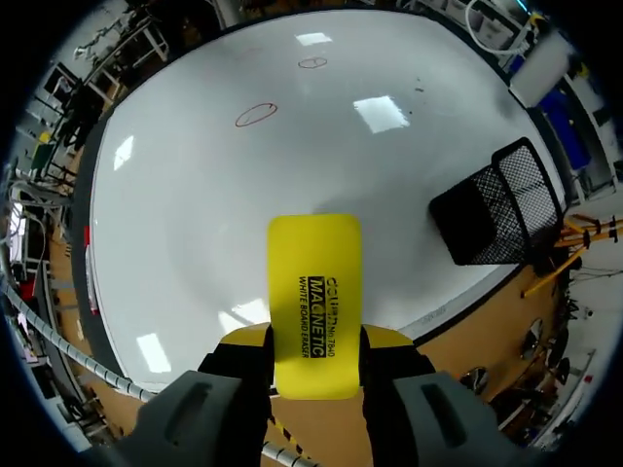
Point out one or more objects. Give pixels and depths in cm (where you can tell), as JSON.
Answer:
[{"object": "mesh holder", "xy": [495, 204]}, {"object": "eraser", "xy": [312, 293], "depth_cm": 9.2}]

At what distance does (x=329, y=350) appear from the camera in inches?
3.48

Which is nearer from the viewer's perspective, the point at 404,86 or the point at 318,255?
the point at 318,255

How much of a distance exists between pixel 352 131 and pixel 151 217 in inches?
9.69

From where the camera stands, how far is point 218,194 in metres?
0.183

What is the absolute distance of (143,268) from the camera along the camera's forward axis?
0.580 feet

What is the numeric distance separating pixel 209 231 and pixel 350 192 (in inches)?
5.41

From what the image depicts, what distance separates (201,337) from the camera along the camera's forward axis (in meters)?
0.166

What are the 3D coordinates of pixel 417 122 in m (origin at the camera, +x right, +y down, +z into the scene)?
(0.114, -0.132, 0.186)

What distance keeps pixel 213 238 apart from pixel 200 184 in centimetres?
6.3

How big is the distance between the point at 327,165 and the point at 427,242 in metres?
0.117

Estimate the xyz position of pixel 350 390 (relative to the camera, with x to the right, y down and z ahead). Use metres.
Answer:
(0.018, 0.081, 0.086)

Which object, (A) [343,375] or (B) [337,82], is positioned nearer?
(A) [343,375]

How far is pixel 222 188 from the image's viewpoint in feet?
0.601

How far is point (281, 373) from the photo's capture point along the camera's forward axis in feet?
0.286

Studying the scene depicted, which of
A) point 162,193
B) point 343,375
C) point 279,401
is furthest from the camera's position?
point 162,193

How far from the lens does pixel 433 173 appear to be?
0.582 feet

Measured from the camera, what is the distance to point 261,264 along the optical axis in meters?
0.173
